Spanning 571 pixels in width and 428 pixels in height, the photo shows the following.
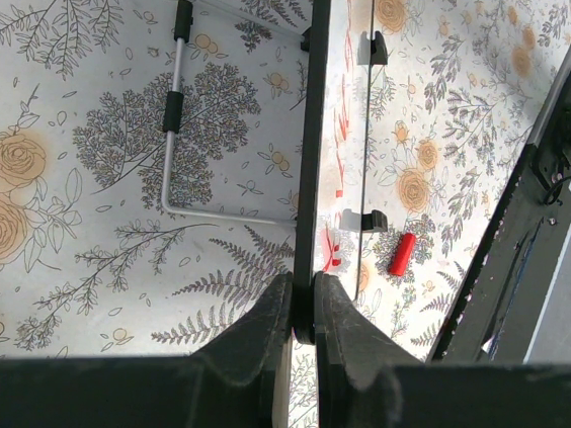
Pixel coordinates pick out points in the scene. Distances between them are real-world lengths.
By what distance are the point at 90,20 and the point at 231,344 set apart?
264 mm

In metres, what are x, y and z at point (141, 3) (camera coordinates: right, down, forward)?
(-0.093, -0.137, 0.293)

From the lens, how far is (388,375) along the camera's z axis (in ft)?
0.106

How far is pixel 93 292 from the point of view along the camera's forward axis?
0.263 meters

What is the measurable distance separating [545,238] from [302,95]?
1.203 ft

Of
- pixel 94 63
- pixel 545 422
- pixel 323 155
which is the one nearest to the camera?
pixel 545 422

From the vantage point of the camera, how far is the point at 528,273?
1.597 ft

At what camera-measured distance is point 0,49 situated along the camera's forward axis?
0.827 ft

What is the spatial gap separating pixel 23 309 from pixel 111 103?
13.0 centimetres

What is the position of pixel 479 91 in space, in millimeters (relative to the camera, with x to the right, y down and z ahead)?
(215, -135, 471)

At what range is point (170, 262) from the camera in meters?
0.287

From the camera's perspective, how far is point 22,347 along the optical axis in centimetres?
24.3

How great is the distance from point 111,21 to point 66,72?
45 millimetres

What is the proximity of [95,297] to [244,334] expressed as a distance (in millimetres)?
204

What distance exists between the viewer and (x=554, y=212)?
524mm

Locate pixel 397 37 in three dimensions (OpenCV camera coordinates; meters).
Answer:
(0.107, -0.167, 0.411)

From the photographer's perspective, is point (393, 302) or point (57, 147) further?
point (393, 302)

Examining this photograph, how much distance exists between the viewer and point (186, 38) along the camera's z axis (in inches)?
11.89

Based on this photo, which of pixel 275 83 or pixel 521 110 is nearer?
pixel 275 83

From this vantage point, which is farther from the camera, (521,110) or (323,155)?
(521,110)

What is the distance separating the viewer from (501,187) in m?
0.477

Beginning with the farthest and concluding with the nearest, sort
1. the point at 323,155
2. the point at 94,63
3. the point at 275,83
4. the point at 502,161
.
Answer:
the point at 502,161 > the point at 275,83 > the point at 94,63 > the point at 323,155

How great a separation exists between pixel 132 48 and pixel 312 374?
0.863ft
